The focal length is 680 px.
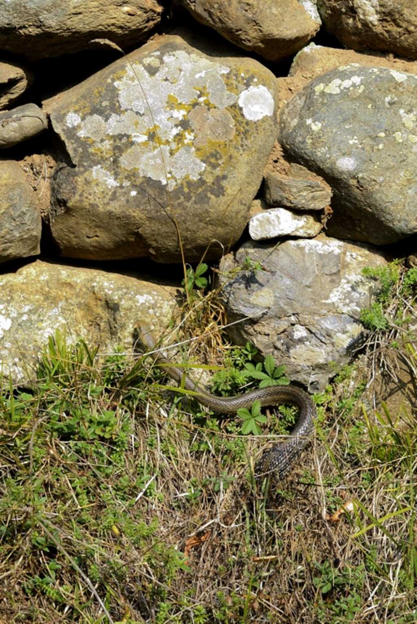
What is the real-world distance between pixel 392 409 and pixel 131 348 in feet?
5.36

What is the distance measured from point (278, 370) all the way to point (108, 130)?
1.75 metres

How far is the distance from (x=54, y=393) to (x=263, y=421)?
1220 mm

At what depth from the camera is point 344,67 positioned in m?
4.24

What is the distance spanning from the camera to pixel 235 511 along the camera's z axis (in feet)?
12.3

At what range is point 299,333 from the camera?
414cm

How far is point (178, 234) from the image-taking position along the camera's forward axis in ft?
13.5

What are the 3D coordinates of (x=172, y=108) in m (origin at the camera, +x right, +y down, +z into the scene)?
(-0.22, -1.22, 4.09)

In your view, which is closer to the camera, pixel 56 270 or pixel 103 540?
pixel 103 540

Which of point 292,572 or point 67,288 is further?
point 67,288

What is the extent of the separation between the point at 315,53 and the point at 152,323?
2009 mm

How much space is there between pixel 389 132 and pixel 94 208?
1.82m

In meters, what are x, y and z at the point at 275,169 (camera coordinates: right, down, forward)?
(0.42, -0.88, 4.23)

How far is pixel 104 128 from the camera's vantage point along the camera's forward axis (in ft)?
13.3

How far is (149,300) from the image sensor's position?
4328 millimetres

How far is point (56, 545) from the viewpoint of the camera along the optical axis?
3.36m

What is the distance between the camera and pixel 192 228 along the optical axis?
13.6ft

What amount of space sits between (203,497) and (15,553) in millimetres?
1032

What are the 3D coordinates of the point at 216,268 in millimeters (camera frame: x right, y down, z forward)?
(48, -278, 4383)

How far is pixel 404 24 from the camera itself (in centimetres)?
416
